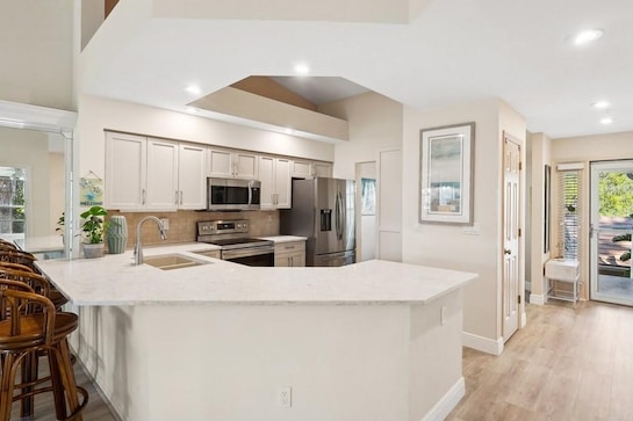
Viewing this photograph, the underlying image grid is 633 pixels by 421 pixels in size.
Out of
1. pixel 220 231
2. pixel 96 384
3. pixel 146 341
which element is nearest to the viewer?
pixel 146 341

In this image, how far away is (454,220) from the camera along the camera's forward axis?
3.61 meters

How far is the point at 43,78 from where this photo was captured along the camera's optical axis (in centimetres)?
340

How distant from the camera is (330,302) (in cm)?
174

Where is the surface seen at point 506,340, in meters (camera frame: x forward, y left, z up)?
(3.72, -2.03, -1.38)

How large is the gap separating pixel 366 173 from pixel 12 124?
4.49 m

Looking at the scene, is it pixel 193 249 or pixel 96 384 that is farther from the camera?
pixel 193 249

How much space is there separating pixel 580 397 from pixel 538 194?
10.8 feet

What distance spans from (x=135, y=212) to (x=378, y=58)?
10.2 feet

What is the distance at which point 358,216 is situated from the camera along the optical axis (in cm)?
583

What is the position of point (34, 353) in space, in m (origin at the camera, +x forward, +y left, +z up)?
(2.33, 1.89, -0.95)

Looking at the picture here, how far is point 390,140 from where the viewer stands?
528 centimetres

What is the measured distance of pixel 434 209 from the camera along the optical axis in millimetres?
3778

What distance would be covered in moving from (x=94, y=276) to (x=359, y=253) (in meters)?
4.14

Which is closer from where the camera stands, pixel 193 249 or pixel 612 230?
pixel 193 249

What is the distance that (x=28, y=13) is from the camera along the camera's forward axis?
329 centimetres

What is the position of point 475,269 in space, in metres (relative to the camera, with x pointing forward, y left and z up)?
(3.52, -1.61, -0.60)

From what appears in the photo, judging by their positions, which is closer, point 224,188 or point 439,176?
point 439,176

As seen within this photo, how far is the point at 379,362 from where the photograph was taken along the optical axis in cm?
190

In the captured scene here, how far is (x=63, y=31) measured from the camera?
3492 mm

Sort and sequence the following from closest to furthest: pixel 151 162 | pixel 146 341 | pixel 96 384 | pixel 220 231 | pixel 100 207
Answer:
1. pixel 146 341
2. pixel 96 384
3. pixel 100 207
4. pixel 151 162
5. pixel 220 231

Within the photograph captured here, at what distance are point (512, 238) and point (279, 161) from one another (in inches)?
126

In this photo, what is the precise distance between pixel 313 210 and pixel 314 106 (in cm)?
220
